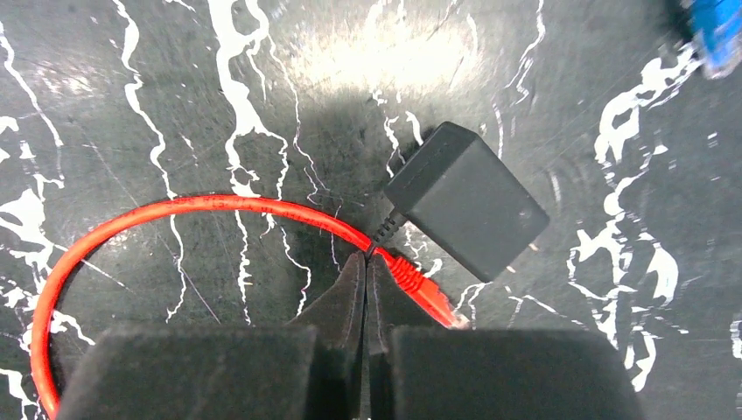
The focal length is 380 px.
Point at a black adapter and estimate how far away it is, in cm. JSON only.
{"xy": [454, 192], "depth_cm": 12.4}
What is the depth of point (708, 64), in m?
0.147
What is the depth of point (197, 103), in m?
0.143
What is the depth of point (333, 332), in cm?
7.5
